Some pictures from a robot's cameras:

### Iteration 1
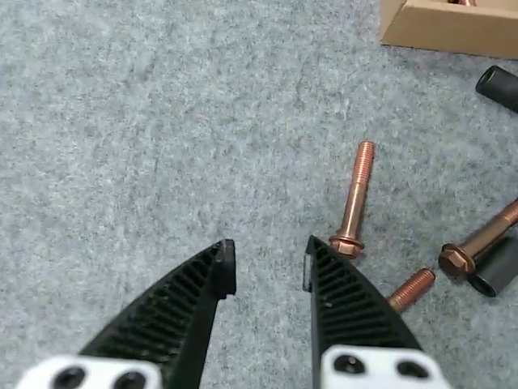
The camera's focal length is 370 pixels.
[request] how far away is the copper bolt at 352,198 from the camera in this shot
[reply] 21.9 cm

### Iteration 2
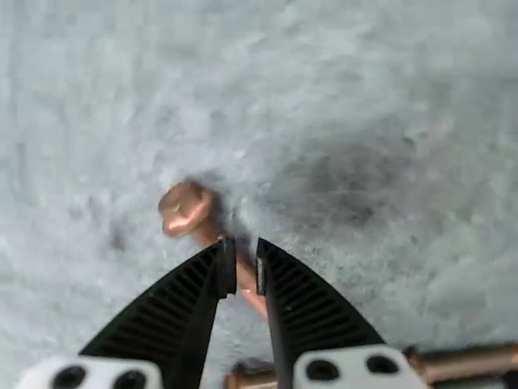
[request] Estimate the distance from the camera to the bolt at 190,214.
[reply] 12.3 cm
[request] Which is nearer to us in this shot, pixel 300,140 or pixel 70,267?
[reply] Pixel 300,140
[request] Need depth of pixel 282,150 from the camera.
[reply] 11.9 cm

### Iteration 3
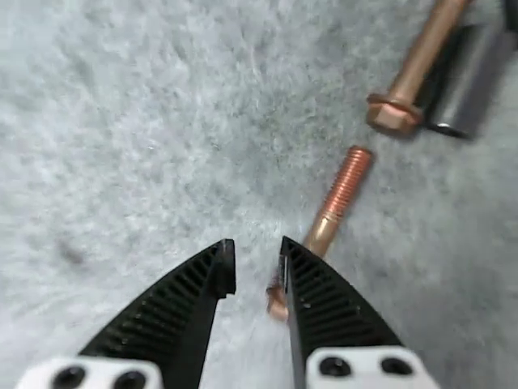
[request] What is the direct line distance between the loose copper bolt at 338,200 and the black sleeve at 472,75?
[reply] 6.7 cm
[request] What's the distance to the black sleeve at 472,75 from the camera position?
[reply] 13.7 cm
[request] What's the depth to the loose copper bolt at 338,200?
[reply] 14.4 cm
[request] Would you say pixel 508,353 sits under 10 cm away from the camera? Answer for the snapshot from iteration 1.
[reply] No
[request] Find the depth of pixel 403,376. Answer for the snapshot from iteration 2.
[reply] 7.2 cm
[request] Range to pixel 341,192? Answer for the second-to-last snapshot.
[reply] 12.6 cm
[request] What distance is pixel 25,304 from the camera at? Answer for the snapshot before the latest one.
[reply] 16.8 cm
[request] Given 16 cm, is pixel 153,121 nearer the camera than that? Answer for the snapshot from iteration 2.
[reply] Yes
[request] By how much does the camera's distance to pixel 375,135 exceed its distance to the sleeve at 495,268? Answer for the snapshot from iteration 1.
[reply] 3.5 cm
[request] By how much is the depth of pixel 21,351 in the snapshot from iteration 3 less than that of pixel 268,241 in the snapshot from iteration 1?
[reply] 4.5 cm
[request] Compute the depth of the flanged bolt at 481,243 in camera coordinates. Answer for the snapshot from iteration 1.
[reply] 20.4 cm
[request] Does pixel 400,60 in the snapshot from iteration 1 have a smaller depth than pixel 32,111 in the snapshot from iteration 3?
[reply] No
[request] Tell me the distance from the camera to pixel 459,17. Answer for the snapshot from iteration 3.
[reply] 13.2 cm
